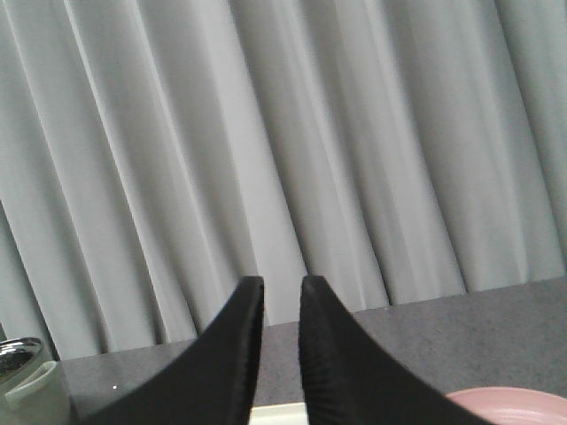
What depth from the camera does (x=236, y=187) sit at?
2.652 ft

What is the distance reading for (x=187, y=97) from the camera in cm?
79.4

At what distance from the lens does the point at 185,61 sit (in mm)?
785

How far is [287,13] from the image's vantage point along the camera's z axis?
0.721 meters

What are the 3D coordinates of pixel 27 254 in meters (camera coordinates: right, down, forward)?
(-0.523, 0.114, 0.912)

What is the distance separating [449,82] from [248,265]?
0.474 meters

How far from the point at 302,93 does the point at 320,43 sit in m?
0.085

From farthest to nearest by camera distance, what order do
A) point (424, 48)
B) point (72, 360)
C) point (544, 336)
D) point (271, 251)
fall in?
point (72, 360) > point (271, 251) > point (424, 48) > point (544, 336)

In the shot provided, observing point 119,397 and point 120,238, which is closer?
point 119,397

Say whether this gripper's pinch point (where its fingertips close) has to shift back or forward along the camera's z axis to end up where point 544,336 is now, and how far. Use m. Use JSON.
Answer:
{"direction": "forward", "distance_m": 0.439}

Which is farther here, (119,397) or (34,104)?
(34,104)

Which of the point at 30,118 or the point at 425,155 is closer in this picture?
the point at 425,155

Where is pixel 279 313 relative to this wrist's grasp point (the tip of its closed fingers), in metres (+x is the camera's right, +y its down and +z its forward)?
(-0.004, 0.186, 0.705)

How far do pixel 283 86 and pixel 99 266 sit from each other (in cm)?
50.7

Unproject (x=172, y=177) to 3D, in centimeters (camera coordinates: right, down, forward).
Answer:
(-20.7, -4.1, 83.4)

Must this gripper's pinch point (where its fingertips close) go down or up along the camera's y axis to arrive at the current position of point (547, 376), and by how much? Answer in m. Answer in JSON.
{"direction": "down", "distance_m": 0.165}

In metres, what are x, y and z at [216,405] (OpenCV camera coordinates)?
(-0.009, 0.029, 0.062)

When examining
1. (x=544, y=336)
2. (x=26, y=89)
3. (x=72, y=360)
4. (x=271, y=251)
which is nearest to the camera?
(x=544, y=336)

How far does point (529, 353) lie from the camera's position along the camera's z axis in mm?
535

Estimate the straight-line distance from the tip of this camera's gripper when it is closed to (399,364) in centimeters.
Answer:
4.7

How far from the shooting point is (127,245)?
887mm

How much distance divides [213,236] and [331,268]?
8.86 inches

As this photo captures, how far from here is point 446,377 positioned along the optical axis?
53.2 cm

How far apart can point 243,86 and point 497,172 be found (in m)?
0.442

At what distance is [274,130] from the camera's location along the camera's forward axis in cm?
77.4

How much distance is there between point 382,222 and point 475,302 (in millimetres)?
193

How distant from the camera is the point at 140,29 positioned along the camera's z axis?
2.522 feet
